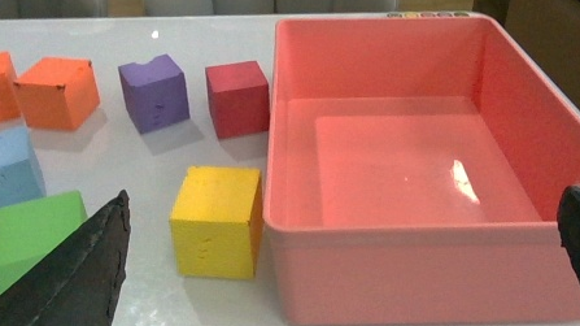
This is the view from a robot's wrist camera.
Q: Measure how far the salmon bin seen at (423, 283) is from the gripper's fingertips. Reply in plain English.
A: The straight-line distance between the gripper tips and the salmon bin seen at (423, 283) is 27.6 cm.
